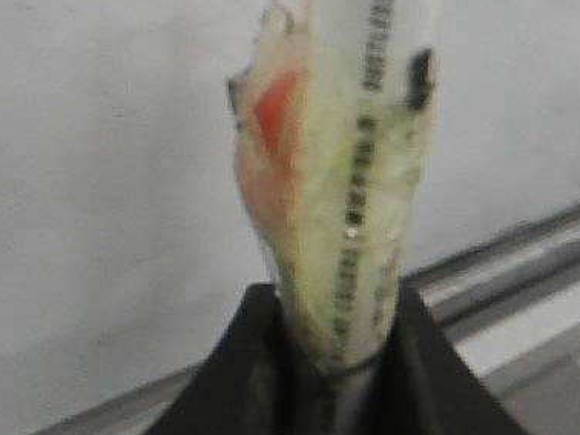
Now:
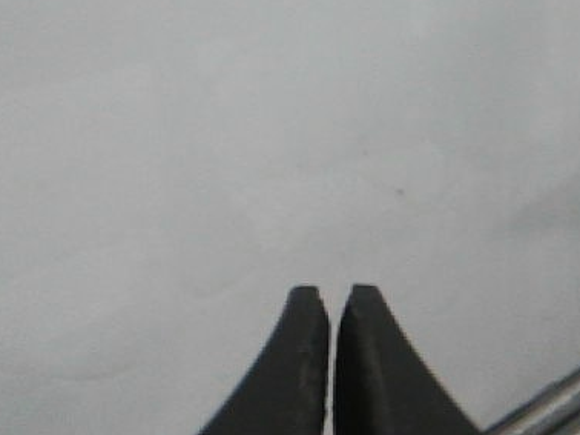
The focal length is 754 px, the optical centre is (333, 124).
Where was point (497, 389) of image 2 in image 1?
[447, 210]
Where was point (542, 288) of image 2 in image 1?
[567, 44]
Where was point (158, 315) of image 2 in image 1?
out of view
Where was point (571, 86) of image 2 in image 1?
out of view
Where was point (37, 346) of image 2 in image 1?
out of view
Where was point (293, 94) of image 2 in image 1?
out of view
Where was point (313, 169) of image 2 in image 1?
out of view
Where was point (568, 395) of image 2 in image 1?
[541, 248]
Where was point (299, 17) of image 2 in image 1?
out of view
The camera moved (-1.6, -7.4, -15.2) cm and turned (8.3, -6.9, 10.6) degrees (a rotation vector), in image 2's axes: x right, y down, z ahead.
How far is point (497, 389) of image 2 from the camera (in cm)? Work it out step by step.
Same point in image 1: (447, 210)
Lens distortion: small
Without the rotation = (447, 210) rotated by (-8.3, 6.9, -10.6) degrees = (571, 294)
Parallax in y = 294 - 389 = -95 px
Pixels from centre = 294 - 124 = 170 px
Depth = (focal length · move down - pixels from centre · move ahead) / parallax = (754 · (-7.4) - 170 · (-15.2)) / (-95) = (-5579.6 - (-2584)) / (-95) = -2995.6 / (-95) = 31.5 cm
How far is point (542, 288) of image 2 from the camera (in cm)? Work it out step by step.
Same point in image 1: (567, 44)
Lens distortion: small
Without the rotation = (567, 44) rotated by (-8.3, 6.9, -10.6) degrees = (658, 100)
Parallax in y = 100 - 288 = -188 px
Pixels from centre = 100 - 124 = -24 px
Depth = (focal length · move down - pixels from centre · move ahead) / parallax = (754 · (-7.4) - (-24) · (-15.2)) / (-188) = (-5579.6 - 364.8) / (-188) = -5944.4 / (-188) = 31.6 cm
